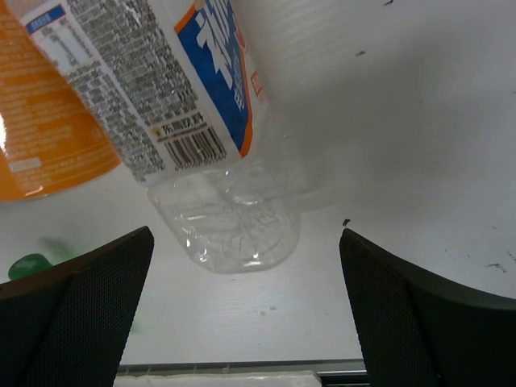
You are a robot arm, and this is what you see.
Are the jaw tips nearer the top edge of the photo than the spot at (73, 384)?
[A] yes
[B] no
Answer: A
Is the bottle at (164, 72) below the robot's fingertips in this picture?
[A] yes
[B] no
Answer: B
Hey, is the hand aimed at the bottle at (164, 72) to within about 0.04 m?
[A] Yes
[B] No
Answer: B
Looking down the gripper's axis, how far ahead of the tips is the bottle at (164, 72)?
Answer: 0.7 in
